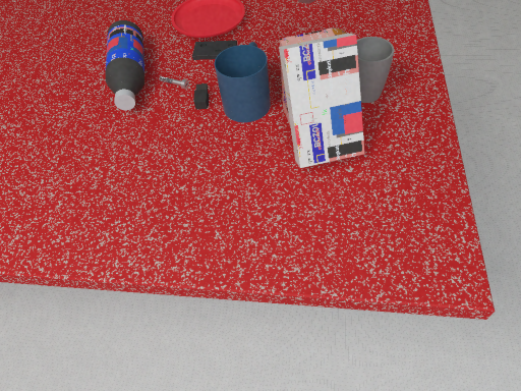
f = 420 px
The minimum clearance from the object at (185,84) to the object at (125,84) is 24 millimeters.
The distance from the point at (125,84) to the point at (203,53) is 159 millimeters.
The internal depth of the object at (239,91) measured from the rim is 81 millimeters.
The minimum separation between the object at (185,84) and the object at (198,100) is 20 millimeters.
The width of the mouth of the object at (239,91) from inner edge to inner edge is 72 millimeters.
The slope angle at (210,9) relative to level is 0 deg.
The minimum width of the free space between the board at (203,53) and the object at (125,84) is 81 millimeters.
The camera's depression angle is 54 deg.
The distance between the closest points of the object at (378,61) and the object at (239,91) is 118 millimeters.
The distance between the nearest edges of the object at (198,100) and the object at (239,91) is 24 millimeters.
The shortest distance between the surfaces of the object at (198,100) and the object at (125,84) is 83 millimeters.
